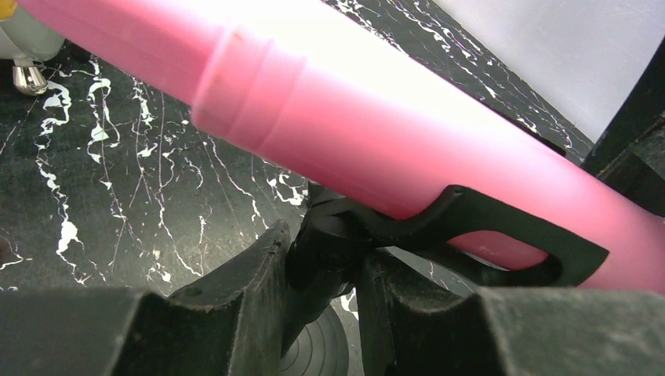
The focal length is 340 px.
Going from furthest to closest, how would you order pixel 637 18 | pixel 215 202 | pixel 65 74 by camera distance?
pixel 637 18 > pixel 65 74 > pixel 215 202

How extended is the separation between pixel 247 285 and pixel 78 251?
0.246 m

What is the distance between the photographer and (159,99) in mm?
370

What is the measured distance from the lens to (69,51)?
37.3 cm

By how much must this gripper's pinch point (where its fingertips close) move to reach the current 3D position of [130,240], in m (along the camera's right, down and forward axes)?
(-0.155, 0.022, 0.122)

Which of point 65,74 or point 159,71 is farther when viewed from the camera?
point 65,74

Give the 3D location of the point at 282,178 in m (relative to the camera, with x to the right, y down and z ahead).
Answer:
(-0.045, -0.013, 0.348)

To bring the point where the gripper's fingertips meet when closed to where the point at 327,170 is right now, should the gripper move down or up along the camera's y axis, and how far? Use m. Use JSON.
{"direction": "up", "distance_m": 0.022}

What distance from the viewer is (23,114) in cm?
31.3

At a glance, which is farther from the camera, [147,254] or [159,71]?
[147,254]

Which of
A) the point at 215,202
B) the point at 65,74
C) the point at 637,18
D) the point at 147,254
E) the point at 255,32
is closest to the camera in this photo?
the point at 255,32

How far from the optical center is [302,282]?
12.0 centimetres

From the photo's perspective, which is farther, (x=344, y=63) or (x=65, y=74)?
(x=65, y=74)

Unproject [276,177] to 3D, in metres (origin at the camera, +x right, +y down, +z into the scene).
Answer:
(-0.051, -0.014, 0.347)

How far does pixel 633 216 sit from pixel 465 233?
5.1 cm

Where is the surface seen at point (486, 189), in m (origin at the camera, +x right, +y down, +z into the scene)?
(0.035, 0.000, 0.074)

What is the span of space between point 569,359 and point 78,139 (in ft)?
1.267

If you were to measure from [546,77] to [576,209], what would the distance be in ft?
2.281

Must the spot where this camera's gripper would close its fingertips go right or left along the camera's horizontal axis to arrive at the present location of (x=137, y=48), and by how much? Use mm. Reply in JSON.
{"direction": "left", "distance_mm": 35}

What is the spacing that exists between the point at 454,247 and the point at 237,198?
10.32 inches

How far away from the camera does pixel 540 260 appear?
89mm

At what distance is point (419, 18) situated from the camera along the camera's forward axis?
0.670 meters

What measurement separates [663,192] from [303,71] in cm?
12.1

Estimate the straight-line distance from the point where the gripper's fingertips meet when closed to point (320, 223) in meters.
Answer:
0.044

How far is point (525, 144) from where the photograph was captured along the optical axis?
0.079m

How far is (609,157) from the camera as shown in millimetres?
106

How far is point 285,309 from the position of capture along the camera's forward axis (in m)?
0.133
